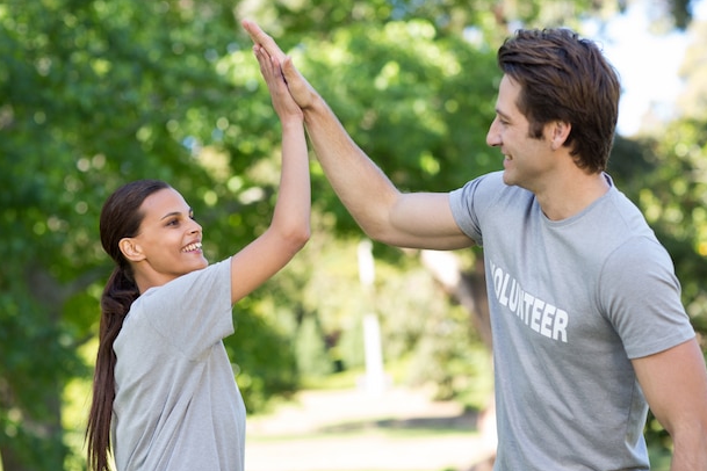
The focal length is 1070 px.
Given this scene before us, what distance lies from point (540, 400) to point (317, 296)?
4528cm

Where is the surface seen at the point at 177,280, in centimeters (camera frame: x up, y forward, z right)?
(-12, 288, -47)

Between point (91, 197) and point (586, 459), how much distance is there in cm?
854

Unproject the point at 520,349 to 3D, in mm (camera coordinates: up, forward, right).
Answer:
(-279, 2626, 408)

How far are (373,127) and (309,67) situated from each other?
1328mm

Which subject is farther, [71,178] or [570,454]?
[71,178]

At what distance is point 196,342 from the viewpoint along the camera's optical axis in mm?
2835

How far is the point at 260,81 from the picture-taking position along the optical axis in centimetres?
1207

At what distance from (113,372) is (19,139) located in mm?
7291

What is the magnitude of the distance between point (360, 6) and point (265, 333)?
489 cm

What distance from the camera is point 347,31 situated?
14.0m

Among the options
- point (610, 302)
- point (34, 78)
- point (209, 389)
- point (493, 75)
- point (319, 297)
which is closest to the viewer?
point (610, 302)

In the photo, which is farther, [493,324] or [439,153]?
[439,153]

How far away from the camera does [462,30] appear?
54.6 ft

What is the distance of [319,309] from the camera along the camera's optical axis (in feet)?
164

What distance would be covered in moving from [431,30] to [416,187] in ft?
6.93

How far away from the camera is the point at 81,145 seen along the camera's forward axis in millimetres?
11893

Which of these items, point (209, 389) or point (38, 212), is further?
point (38, 212)

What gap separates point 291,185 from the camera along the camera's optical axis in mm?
2955

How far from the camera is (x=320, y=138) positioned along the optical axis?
3.25m

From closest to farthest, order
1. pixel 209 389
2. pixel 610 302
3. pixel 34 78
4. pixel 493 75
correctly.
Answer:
pixel 610 302 → pixel 209 389 → pixel 34 78 → pixel 493 75

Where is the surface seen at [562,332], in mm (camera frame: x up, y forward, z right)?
(-225, 2495, 485)

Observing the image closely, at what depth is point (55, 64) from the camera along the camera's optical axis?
412 inches
